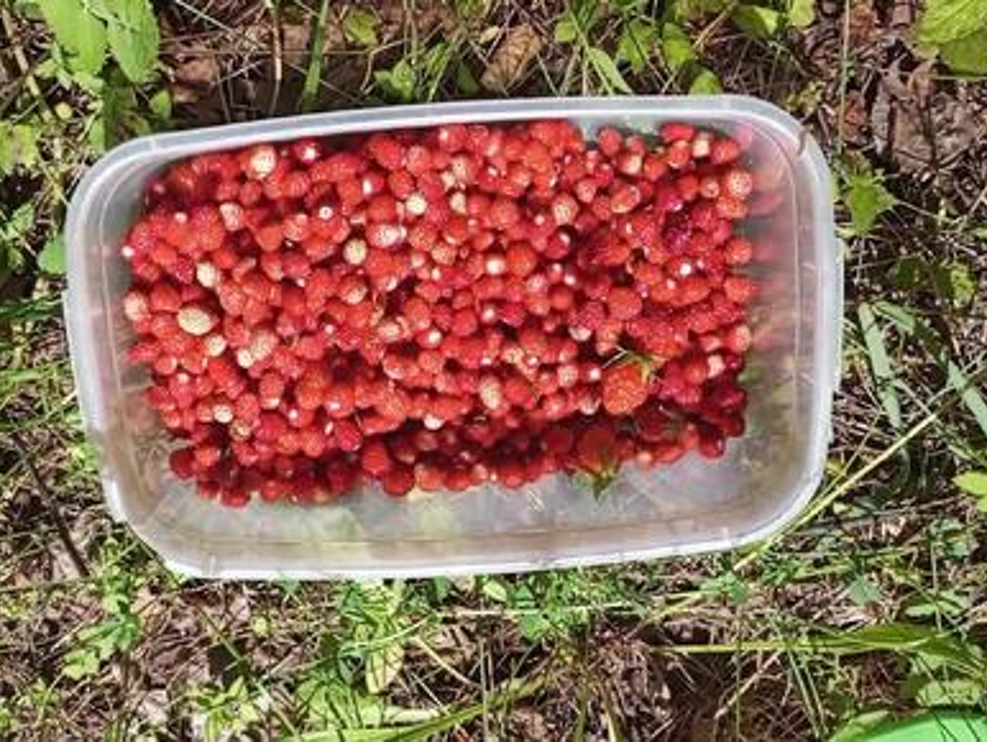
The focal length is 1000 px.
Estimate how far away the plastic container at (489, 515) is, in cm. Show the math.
Endpoints: (67, 354), (842, 310)
Physical size ≈ 22.2 cm
Apparent size = √((842 - 67)² + (354 - 310)²) = 776 px
Depth = focal length × physical size / apparent size = 1000 × 22.2 / 776 = 28.6 cm
